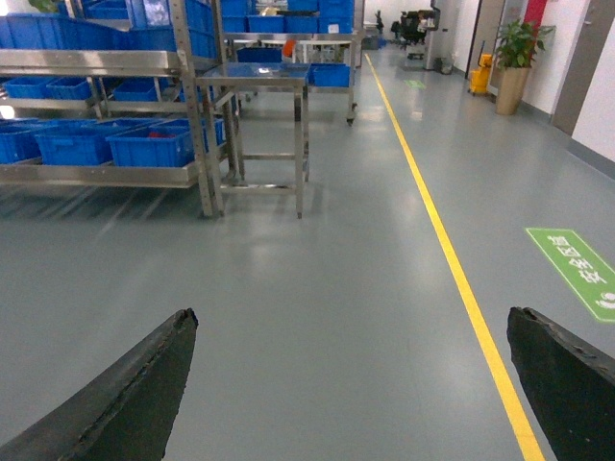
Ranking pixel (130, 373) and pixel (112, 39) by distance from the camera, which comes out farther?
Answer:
pixel (112, 39)
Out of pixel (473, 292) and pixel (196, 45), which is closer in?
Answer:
pixel (473, 292)
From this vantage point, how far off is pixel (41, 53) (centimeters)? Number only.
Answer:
170
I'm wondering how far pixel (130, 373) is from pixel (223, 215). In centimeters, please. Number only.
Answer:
231
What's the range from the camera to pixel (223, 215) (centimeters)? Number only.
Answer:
232
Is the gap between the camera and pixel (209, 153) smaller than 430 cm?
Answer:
Yep
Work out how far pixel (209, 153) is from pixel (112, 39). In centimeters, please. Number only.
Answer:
84
